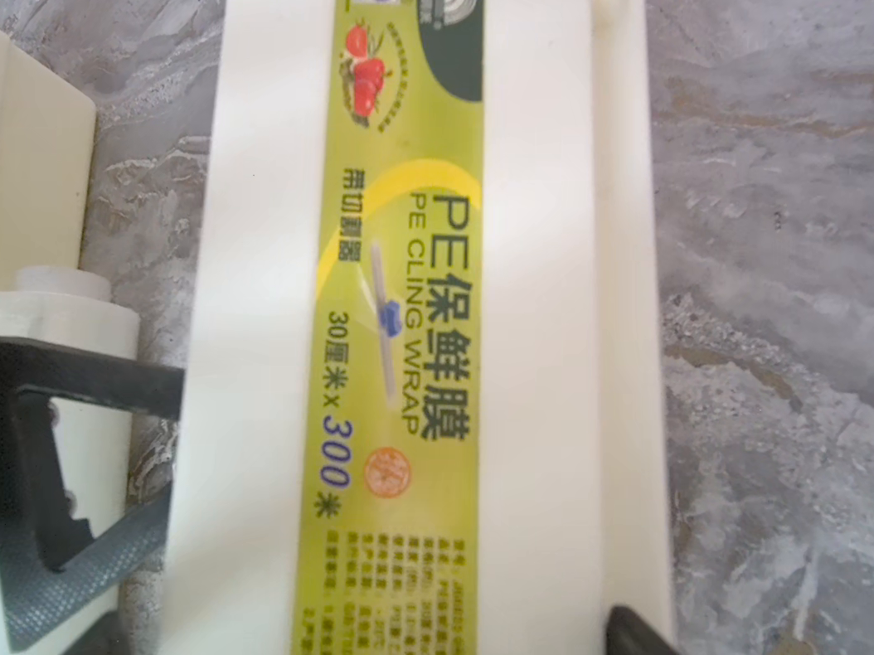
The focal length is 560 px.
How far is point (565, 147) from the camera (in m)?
0.11
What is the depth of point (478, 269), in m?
0.10
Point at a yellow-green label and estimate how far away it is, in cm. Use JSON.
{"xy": [388, 545], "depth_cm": 9.6}
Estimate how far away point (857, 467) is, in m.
0.15
